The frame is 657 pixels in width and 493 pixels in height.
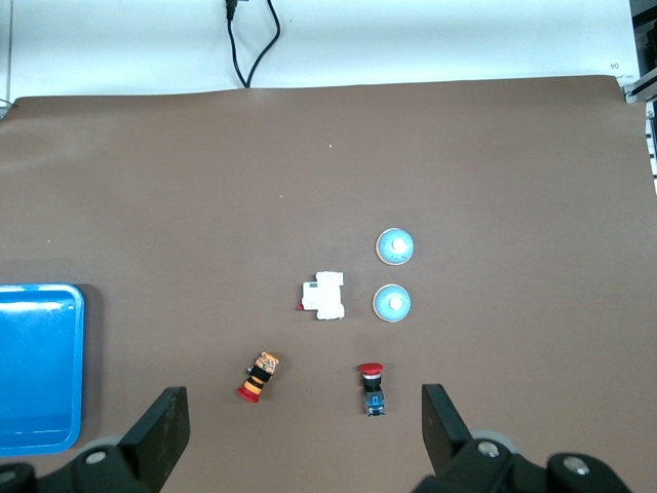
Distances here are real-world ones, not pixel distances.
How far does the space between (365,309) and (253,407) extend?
0.821 feet

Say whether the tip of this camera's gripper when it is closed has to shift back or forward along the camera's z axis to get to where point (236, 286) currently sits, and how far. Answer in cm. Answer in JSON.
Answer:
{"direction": "forward", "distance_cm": 51.9}

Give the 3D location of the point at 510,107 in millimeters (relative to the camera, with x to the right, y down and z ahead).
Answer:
(338, -264, 741)

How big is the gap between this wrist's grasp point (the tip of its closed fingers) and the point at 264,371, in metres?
0.508

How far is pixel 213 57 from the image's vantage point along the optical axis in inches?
28.60

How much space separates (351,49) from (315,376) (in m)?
0.595

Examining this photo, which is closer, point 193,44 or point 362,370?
point 362,370

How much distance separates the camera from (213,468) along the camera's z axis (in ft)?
2.128

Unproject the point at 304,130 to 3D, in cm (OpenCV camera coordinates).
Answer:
(-4.8, -21.2, 72.0)

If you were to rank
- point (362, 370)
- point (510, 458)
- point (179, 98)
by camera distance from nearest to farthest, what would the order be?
point (510, 458) → point (362, 370) → point (179, 98)

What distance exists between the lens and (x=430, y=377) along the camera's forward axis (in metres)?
0.681

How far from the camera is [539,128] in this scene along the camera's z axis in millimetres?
739

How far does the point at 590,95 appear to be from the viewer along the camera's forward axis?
0.750m

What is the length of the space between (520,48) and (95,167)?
0.816 m

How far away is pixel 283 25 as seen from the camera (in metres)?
0.739

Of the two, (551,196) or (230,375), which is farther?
(551,196)

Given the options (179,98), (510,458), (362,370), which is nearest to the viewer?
(510,458)

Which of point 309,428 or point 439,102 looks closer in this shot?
point 309,428

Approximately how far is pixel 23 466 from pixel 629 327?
866 mm

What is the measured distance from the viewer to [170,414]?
0.132m

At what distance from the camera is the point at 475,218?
715 millimetres

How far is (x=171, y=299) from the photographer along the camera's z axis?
67.5 cm

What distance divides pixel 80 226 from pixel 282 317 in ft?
1.259

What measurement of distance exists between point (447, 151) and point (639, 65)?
420 millimetres

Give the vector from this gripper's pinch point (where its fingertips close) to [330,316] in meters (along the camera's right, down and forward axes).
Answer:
(0.010, 0.053, 0.488)

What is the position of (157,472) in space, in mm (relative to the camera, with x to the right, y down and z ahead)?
(-54, 70, 123)

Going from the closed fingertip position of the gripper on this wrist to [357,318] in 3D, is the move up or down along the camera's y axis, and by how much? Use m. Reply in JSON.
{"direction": "down", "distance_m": 0.062}
